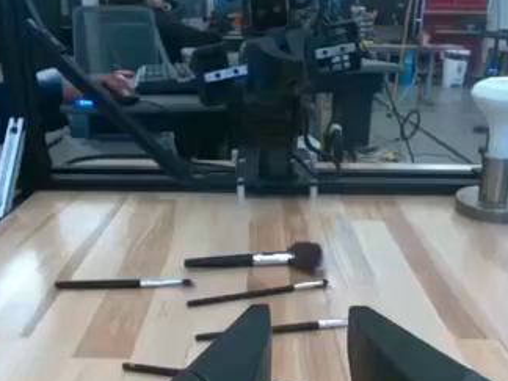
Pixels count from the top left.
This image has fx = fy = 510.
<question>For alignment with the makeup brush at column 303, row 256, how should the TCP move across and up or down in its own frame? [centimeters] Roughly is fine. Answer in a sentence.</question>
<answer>The alignment correction needed for the makeup brush at column 303, row 256 in the tool frame is 3 cm right and 16 cm down.</answer>
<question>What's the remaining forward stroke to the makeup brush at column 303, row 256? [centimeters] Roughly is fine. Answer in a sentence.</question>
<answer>The forward distance from the fingertips along the approach axis to the makeup brush at column 303, row 256 is 40 cm.</answer>
